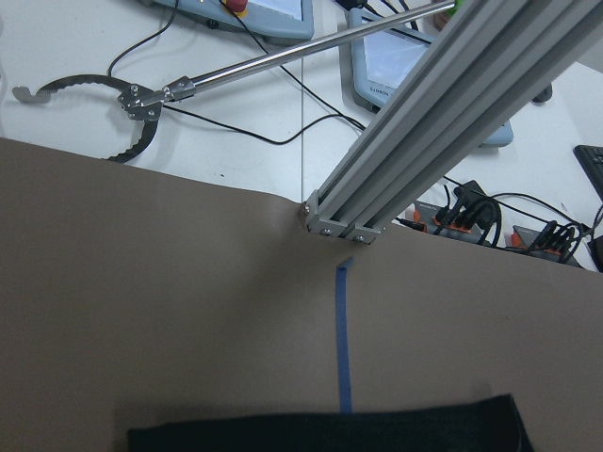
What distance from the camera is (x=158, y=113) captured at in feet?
1.59

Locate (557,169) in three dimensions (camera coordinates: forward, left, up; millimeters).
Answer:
(791, -462, 108)

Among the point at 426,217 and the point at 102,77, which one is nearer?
the point at 102,77

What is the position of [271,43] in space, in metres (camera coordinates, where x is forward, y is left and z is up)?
(0.642, 0.044, 0.271)

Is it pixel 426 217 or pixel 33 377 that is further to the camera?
pixel 426 217

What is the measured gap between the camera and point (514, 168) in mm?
741

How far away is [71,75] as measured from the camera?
1.559ft

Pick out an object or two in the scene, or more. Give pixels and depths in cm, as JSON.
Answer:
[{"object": "aluminium post", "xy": [424, 122], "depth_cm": 27.1}]

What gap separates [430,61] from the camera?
25.2 cm

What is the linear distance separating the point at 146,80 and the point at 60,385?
38.6 cm

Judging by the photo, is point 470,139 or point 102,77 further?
point 102,77

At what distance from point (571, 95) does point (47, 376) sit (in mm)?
1092

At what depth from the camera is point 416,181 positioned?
0.32m

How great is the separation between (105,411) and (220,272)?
119mm

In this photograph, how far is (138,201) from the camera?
0.34 meters

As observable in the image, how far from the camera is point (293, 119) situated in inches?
23.55

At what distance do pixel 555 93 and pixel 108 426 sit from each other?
40.45 inches

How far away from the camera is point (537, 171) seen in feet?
2.50
